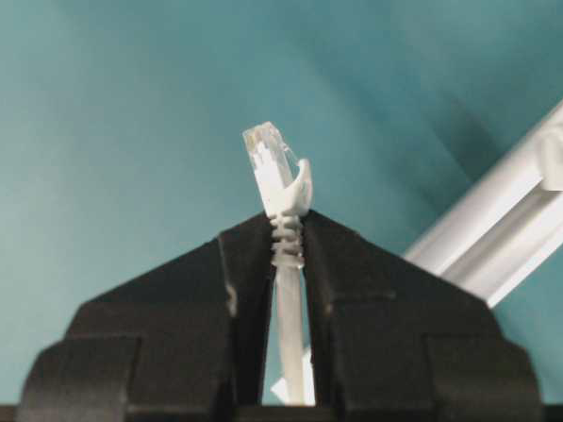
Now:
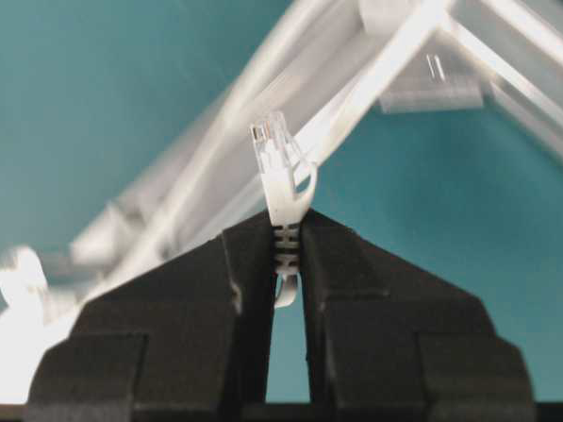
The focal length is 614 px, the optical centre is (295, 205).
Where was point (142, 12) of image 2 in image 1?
out of view
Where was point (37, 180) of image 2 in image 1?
[470, 30]
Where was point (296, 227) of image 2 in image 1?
on the gripper
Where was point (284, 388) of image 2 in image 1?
out of view
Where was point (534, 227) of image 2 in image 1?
out of view
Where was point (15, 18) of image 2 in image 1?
out of view
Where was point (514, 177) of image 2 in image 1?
out of view
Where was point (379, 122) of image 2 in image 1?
out of view
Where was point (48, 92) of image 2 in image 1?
out of view
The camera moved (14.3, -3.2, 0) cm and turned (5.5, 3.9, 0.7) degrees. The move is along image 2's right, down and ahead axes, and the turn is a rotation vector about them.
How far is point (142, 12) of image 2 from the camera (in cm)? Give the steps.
Same point in image 1: out of view, so can't triangulate
Estimated depth ≈ 23.3 cm
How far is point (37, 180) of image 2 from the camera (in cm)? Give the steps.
Same point in image 1: (470, 30)
Lens distortion: small
Corrected for the turn = (470, 30) rotated by (-5.5, -3.9, -0.7) degrees = (421, 93)
Shift in x = 421 - 37 = 384 px
Pixels from centre = 421 - 295 = 126 px
Depth = (focal length * move right - pixels from centre * move ahead) / shift = (614 * 14.3 - 126 * 0) / 384 = (8780.2 - 0) / 384 = 8780.2 / 384 = 22.9 cm
